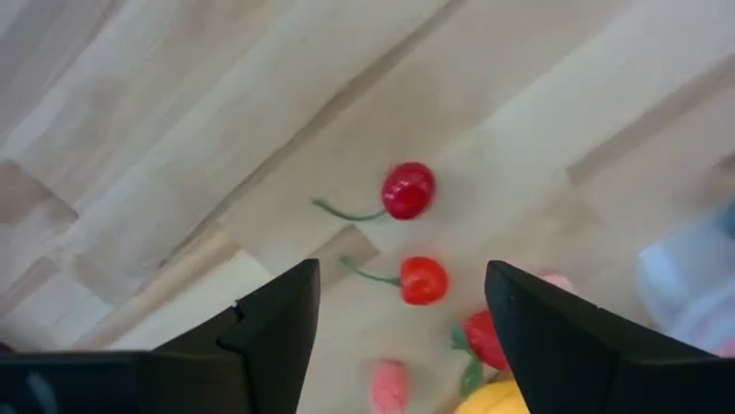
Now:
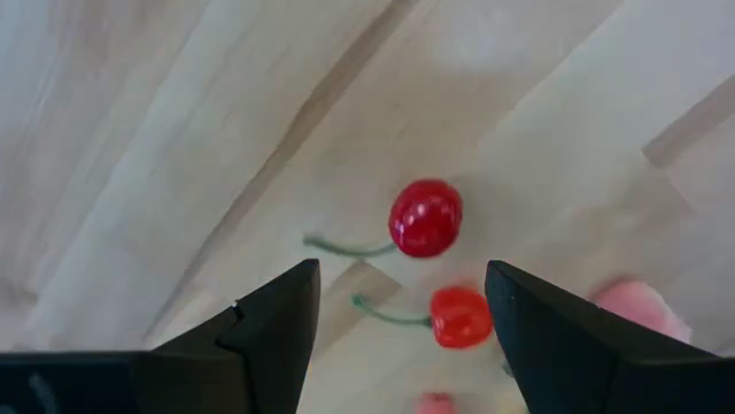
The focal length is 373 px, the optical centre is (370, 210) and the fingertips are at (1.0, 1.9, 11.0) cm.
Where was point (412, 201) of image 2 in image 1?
[400, 177]
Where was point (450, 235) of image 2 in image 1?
[425, 205]
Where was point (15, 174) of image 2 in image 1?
[98, 111]
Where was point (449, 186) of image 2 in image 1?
[429, 170]
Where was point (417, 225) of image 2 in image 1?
[401, 195]
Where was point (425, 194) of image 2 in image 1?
[411, 173]
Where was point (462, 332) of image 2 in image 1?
[422, 292]
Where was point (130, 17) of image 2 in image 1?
[226, 15]
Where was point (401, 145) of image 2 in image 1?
[397, 136]
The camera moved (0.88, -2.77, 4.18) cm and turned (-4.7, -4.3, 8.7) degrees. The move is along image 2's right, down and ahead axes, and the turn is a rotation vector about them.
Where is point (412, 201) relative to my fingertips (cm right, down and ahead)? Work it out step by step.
Same point in image 1: (400, 177)
Lens distortion: small
Corrected for the turn = (400, 177) rotated by (4.7, 4.3, -8.7) degrees = (421, 139)
Disparity in y = 139 - 201 = -62 px
Pixels from centre = 139 - 210 = -71 px
Depth = (focal length * move down - pixels from centre * move ahead) / disparity = (373 * (-2.77) - (-71) * 4.18) / (-62) = (-1033.21 - (-296.78)) / (-62) = -736.43 / (-62) = 11.9 cm
Right of the camera = (x - centre x) * depth / focal length = (412 - 370) * 11.9 / 373 = 1.3 cm
Down from the camera = (y - centre y) * depth / focal length = (201 - 210) * 11.9 / 373 = -0.3 cm
From the fingertips = (right, down, depth) - fingertips = (1.3, -0.3, 11.9) - (1.0, 1.9, 11.0) = (0.3, -2.2, 0.9) cm
If I closed now, would that point be between the fingertips? no
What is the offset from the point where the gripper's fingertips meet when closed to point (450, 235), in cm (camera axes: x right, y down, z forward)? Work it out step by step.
Same point in image 1: (425, 205)
Lens distortion: small
Corrected for the turn = (425, 205) rotated by (4.7, 4.3, -8.7) degrees = (450, 164)
Disparity in y = 164 - 235 = -71 px
Pixels from centre = 164 - 210 = -46 px
Depth = (focal length * move down - pixels from centre * move ahead) / disparity = (373 * (-2.77) - (-46) * 4.18) / (-71) = (-1033.21 - (-192.28)) / (-71) = -840.93 / (-71) = 11.8 cm
Right of the camera = (x - centre x) * depth / focal length = (450 - 370) * 11.8 / 373 = 2.5 cm
Down from the camera = (y - centre y) * depth / focal length = (235 - 210) * 11.8 / 373 = 0.8 cm
From the fingertips = (right, down, depth) - fingertips = (2.5, 0.8, 11.8) - (1.0, 1.9, 11.0) = (1.5, -1.1, 0.8) cm
If I closed now, would that point be between the fingertips? maybe
